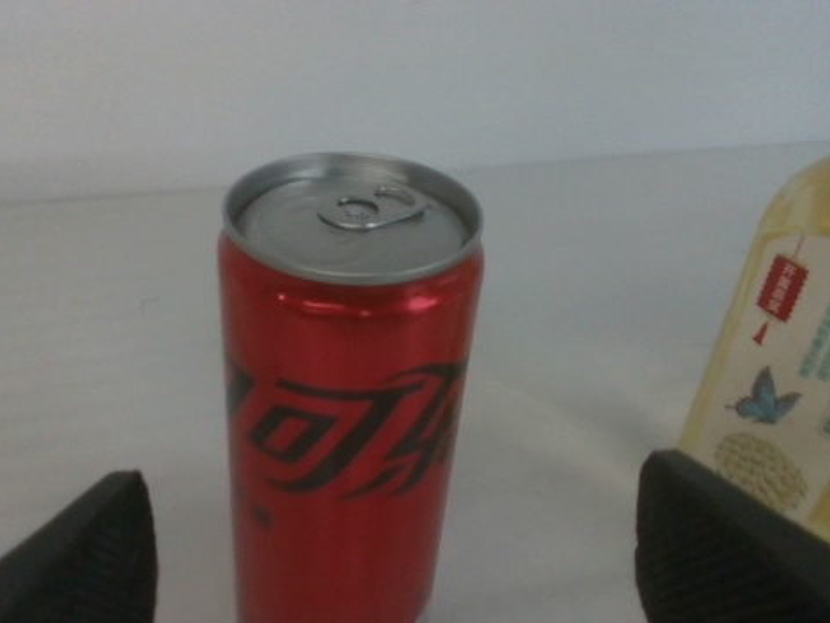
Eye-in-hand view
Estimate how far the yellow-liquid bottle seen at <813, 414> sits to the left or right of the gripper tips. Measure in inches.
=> 4.9in to the right
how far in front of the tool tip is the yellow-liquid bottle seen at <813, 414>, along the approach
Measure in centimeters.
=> 10.6cm
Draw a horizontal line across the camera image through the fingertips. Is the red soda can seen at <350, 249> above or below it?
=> above
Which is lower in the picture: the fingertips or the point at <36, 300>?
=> the fingertips
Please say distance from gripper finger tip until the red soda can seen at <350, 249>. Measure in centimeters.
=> 6.2cm
